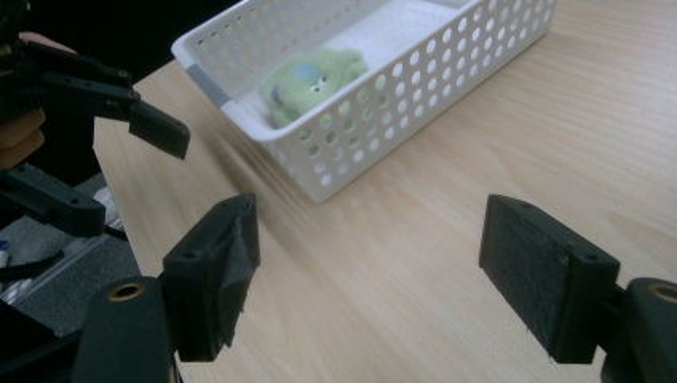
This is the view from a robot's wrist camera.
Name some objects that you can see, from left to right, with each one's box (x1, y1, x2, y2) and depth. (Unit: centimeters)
- white plastic basket: [172, 0, 556, 203]; 22.6 cm
- green plush toy: [259, 48, 367, 128]; 28.7 cm

